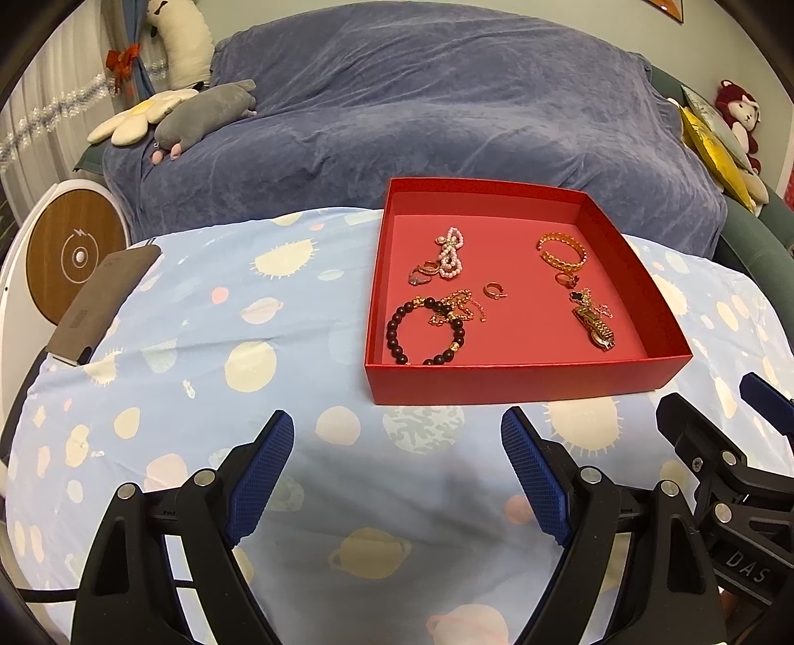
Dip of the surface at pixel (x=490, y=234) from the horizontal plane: 2°
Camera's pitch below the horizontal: 50°
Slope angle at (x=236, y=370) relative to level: 0°
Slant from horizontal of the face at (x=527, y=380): 90°
